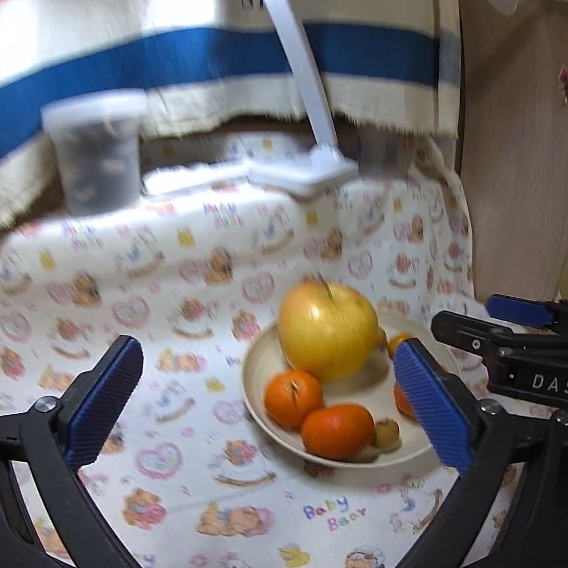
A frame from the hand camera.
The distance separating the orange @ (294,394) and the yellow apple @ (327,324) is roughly 59 mm.
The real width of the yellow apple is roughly 83 mm.
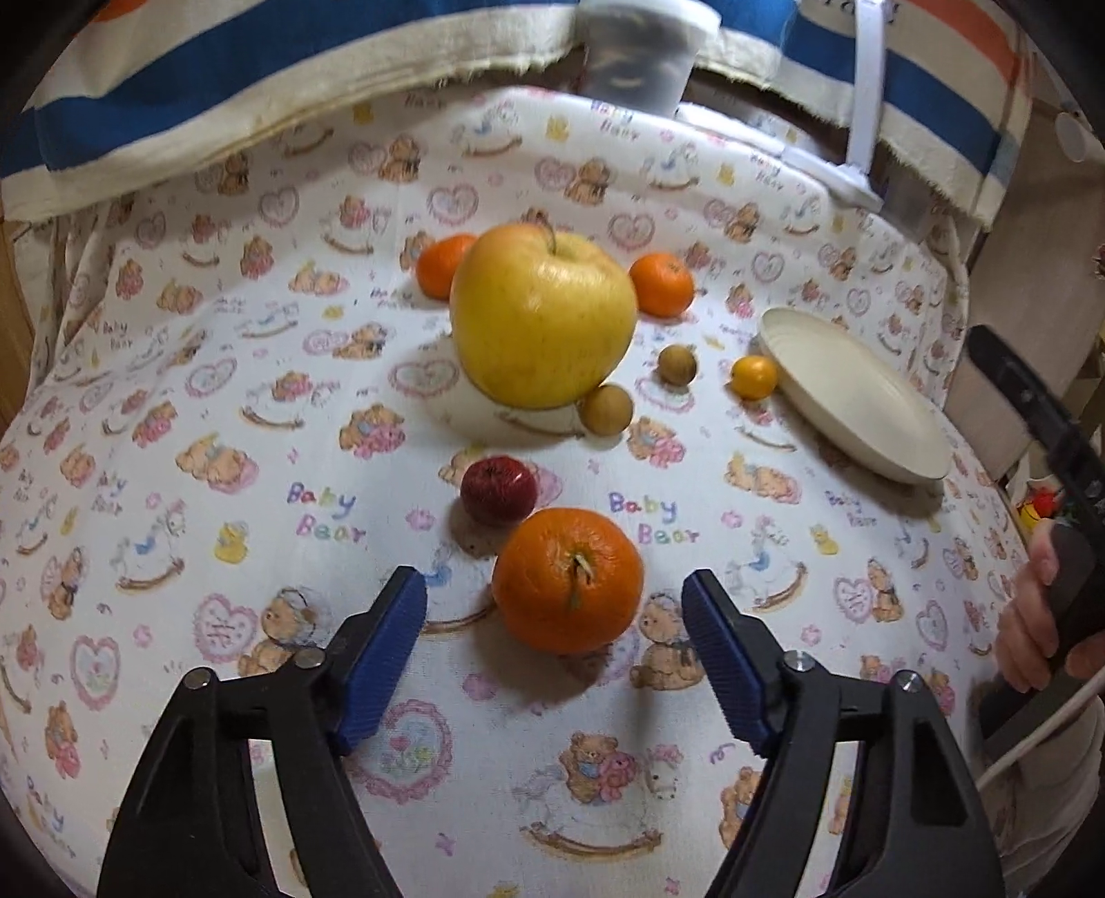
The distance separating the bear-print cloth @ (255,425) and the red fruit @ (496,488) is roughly 126 mm.
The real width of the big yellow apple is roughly 80 mm.
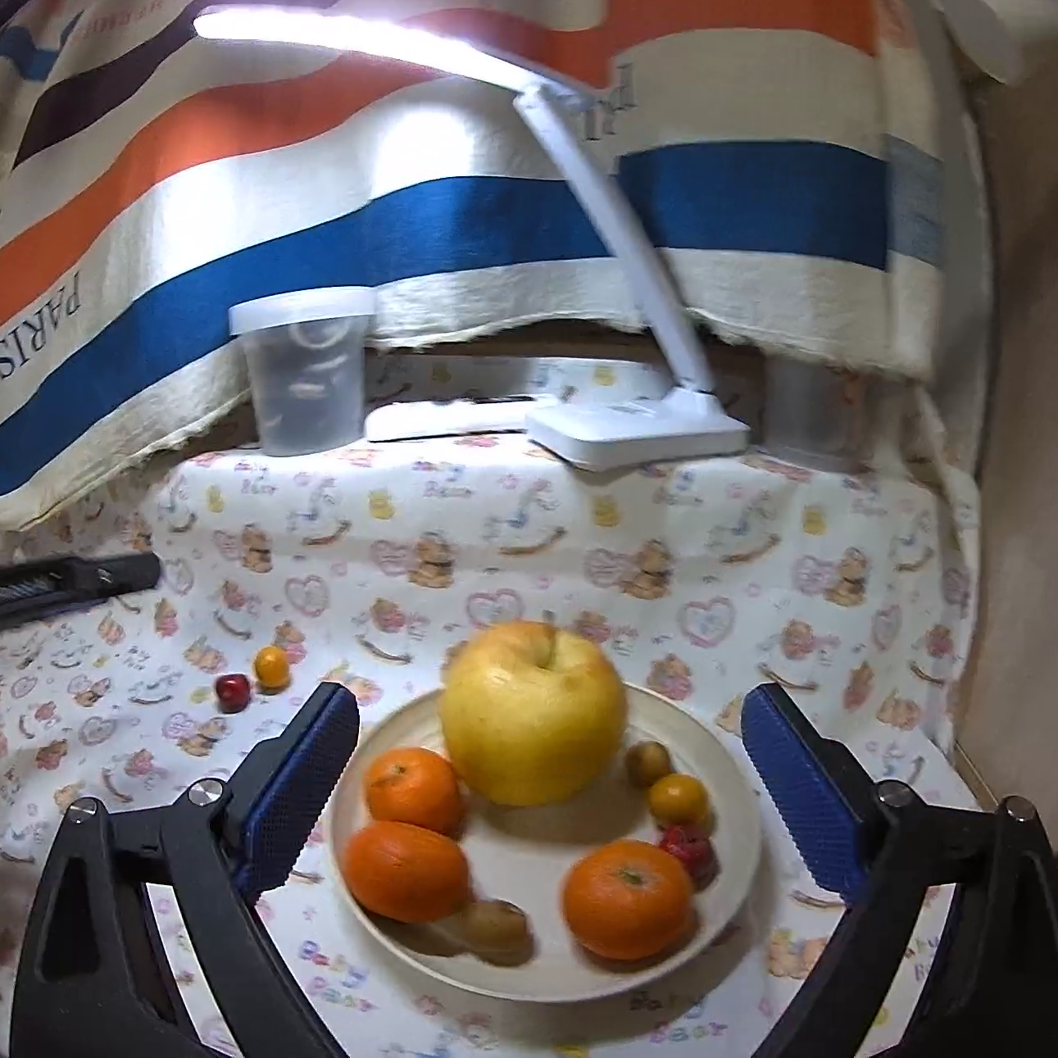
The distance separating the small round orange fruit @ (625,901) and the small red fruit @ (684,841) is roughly 52 mm.
